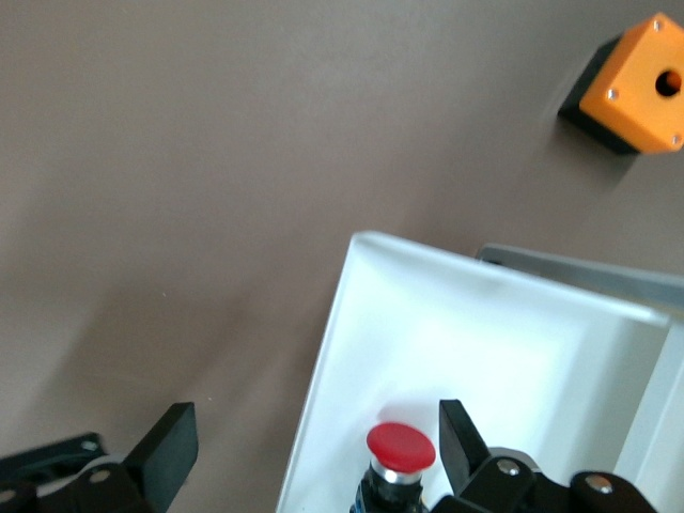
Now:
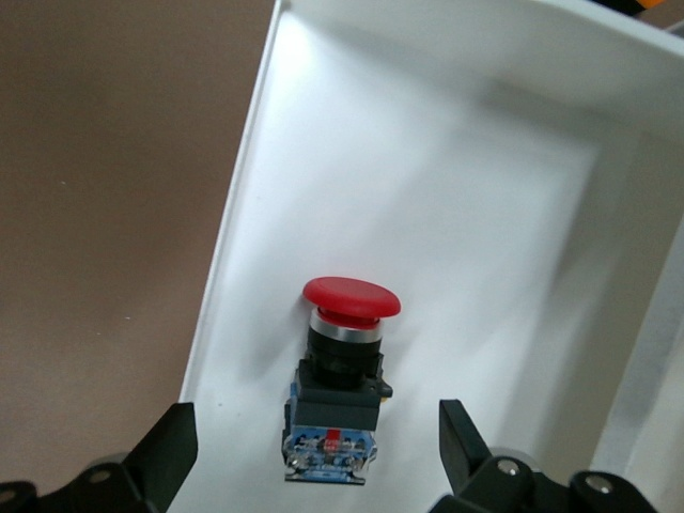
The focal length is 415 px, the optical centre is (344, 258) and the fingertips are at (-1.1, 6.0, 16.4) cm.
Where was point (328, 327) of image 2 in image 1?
[383, 470]
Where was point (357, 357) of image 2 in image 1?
[404, 493]
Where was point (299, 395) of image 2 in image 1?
[363, 511]
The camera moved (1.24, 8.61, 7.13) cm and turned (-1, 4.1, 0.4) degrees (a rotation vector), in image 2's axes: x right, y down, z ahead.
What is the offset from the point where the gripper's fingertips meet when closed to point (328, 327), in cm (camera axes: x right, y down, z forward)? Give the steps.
Match in image 1: (383, 470)
Lens distortion: small
Corrected for the turn = (383, 470) rotated by (1, -4.1, -0.4) degrees = (354, 460)
Shift in y = 460 - 327 = 133 px
Pixels from centre = 460 - 258 = 202 px
Depth = (focal length * move down - pixels from centre * move ahead) / shift = (415 * 8.61 - 202 * 7.13) / 133 = (3573.15 - 1440.26) / 133 = 2132.89 / 133 = 16.0 cm
Right of the camera = (x - centre x) * depth / focal length = (328 - 344) * 16.0 / 415 = -0.6 cm
Down from the camera = (y - centre y) * depth / focal length = (327 - 258) * 16.0 / 415 = 2.7 cm
From the fingertips = (right, down, depth) - fingertips = (-0.6, 2.7, 16.0) - (-1.1, 6.0, 16.4) = (0.5, -3.3, -0.4) cm
Between the fingers? no
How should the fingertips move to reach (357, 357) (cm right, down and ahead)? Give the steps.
Match in image 1: (404, 493)
Lens distortion: small
Corrected for the turn = (404, 493) rotated by (1, -4.1, -0.4) degrees = (375, 481)
Shift in y = 481 - 357 = 124 px
Pixels from centre = 481 - 258 = 223 px
Depth = (focal length * move down - pixels from centre * move ahead) / shift = (415 * 8.61 - 223 * 7.13) / 124 = (3573.15 - 1589.99) / 124 = 1983.16 / 124 = 16.0 cm
Right of the camera = (x - centre x) * depth / focal length = (357 - 344) * 16.0 / 415 = 0.5 cm
Down from the camera = (y - centre y) * depth / focal length = (357 - 258) * 16.0 / 415 = 3.8 cm
From the fingertips = (right, down, depth) - fingertips = (0.5, 3.8, 16.0) - (-1.1, 6.0, 16.4) = (1.6, -2.2, -0.4) cm
Between the fingers? no
